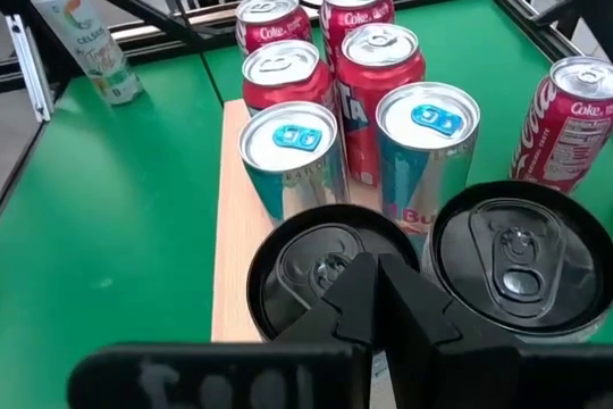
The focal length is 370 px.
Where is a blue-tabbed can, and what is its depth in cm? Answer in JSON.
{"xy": [429, 113], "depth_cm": 18.8}
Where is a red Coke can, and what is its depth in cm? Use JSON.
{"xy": [273, 21], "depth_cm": 29.4}
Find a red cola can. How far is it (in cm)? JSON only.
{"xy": [578, 107], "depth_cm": 27.0}
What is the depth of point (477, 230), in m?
0.12
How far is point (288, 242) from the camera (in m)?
0.13
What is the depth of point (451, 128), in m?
0.18
